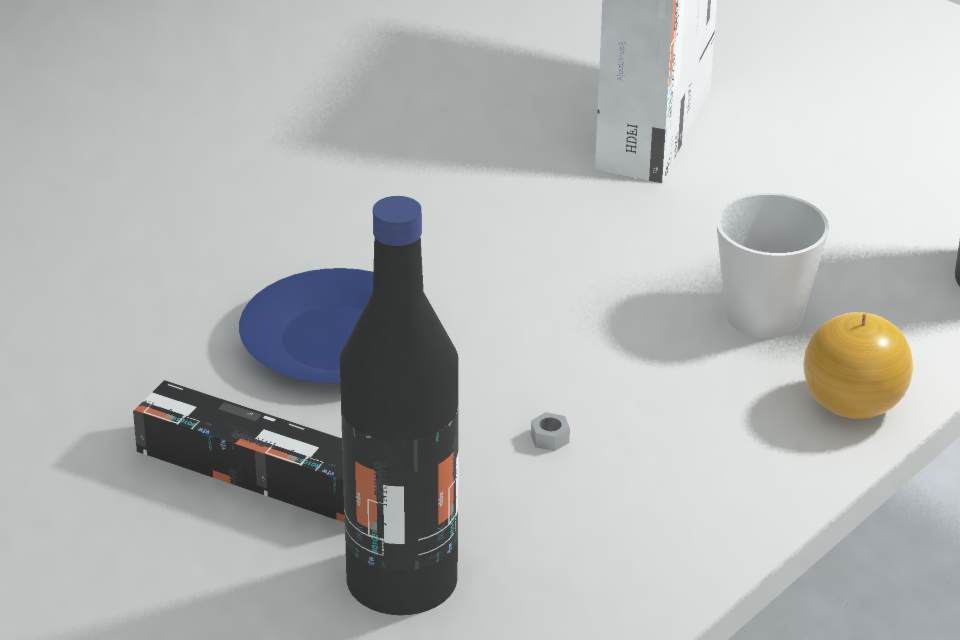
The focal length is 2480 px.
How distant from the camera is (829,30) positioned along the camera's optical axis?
2.308 m

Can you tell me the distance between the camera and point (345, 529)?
1.656 metres

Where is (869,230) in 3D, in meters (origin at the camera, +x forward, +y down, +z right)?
(2.039, -0.074, 0.320)

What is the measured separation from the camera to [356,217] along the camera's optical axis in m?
2.048

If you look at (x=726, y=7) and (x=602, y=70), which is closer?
(x=602, y=70)

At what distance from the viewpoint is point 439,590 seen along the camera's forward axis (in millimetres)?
1662

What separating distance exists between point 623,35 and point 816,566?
89.1 centimetres

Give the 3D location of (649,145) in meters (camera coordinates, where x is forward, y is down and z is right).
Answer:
(2.076, -0.146, 0.142)

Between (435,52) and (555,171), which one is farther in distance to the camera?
(435,52)

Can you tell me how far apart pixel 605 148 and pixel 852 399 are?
392mm

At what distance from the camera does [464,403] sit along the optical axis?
184.8 cm

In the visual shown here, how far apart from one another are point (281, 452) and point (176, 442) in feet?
0.279

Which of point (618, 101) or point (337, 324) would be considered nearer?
point (337, 324)

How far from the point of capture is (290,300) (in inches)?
76.14

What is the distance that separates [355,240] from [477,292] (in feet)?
0.402

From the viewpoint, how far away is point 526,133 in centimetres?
215.6

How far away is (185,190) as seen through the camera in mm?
2079
